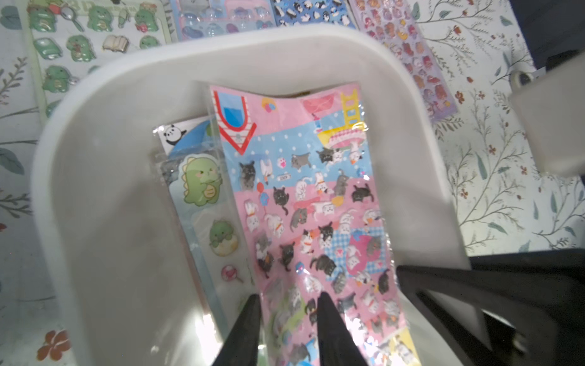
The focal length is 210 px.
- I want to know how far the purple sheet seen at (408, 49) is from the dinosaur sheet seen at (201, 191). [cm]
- I get 30 centimetres.
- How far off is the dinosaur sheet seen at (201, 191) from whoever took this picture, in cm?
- 11 centimetres, roughly.
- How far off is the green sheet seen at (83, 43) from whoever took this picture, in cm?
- Depth: 16 centimetres.
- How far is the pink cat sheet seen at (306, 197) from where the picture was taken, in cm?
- Looks like 11 centimetres.
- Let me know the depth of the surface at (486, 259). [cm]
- Depth: 11 centimetres.
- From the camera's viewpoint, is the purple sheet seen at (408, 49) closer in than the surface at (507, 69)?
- yes
